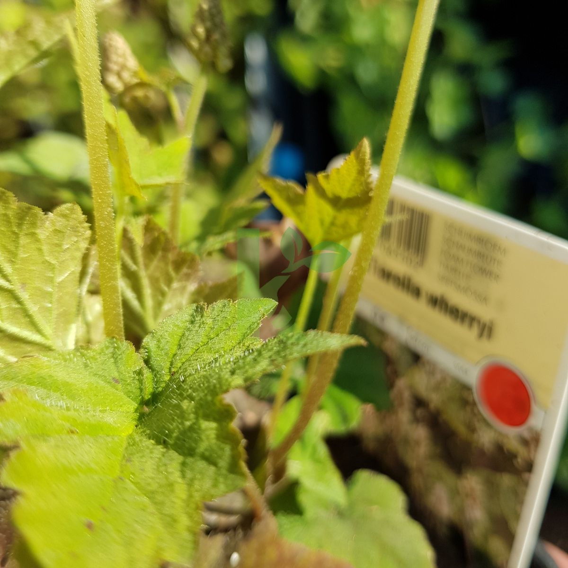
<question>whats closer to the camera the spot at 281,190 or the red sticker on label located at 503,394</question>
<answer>spot at 281,190</answer>
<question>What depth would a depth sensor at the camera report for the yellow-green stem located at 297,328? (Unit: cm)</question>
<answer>13.7</answer>
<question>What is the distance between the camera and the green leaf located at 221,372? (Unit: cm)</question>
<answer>10.0</answer>
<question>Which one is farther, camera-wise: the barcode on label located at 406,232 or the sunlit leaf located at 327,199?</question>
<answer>barcode on label</answer>
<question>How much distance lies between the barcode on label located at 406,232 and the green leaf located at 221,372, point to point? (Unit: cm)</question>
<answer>6.9</answer>
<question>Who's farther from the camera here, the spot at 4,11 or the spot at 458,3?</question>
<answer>spot at 458,3</answer>
